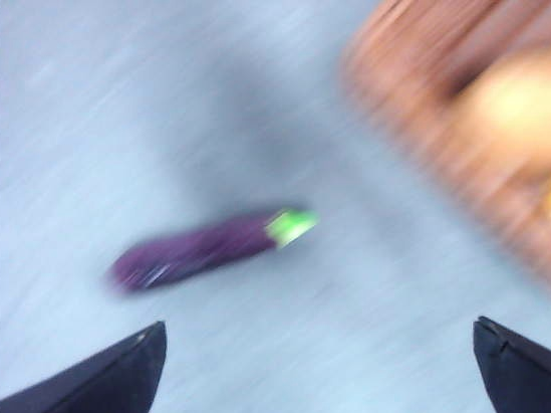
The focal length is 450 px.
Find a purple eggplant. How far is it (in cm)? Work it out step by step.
Position in the image: (164, 260)
Opposite edges: (208, 226), (219, 266)
Span in pixels = sqrt((219 - 208)**2 + (266 - 226)**2) = 41 px
Actual span ~ 3.6 cm
Distance = focal length * actual span / span in pixels = 450 * 3.6 / 41 = 39.5 cm
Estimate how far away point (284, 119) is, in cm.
43.5
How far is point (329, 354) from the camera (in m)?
0.382
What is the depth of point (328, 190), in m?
0.416
